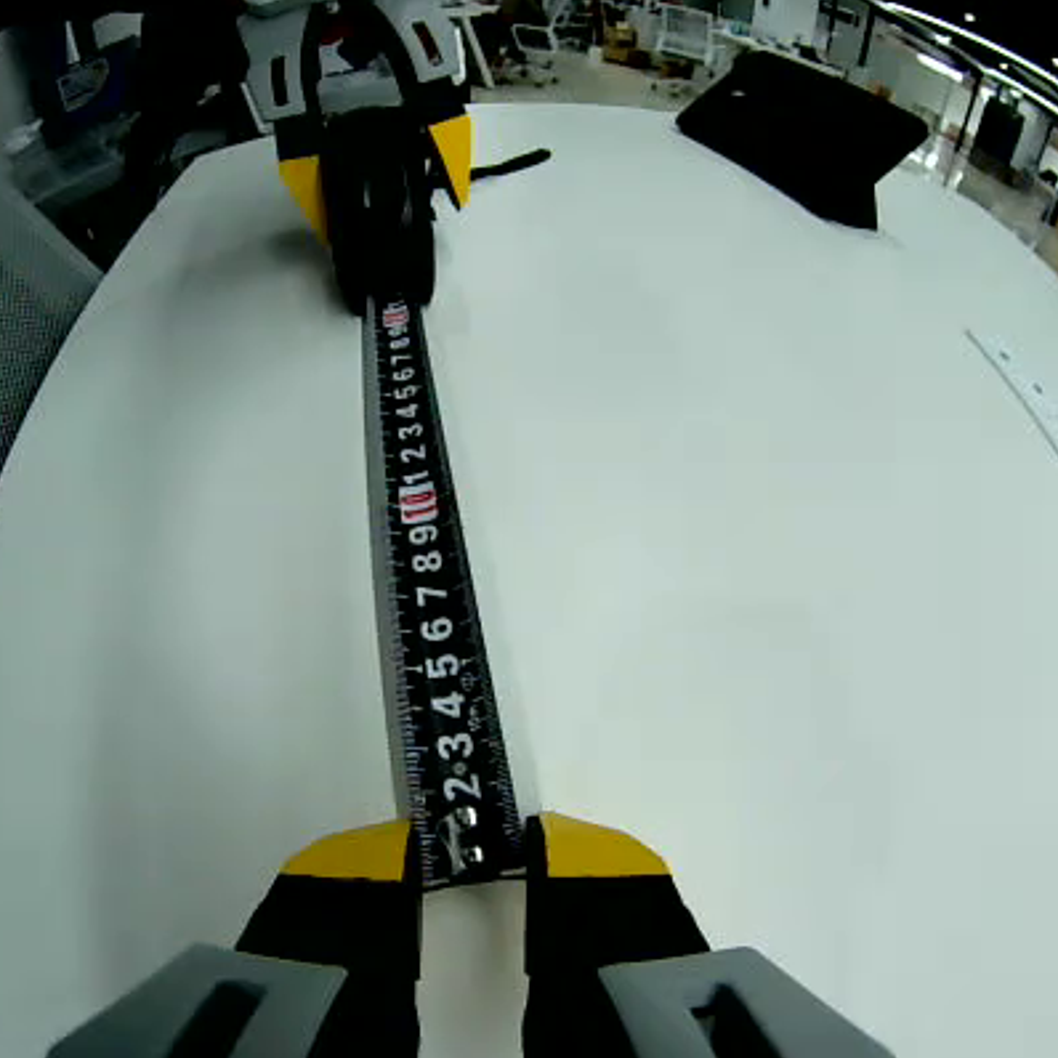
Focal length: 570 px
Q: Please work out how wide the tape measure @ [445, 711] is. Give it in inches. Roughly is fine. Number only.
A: 1
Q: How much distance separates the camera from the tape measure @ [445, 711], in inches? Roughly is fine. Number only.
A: 5
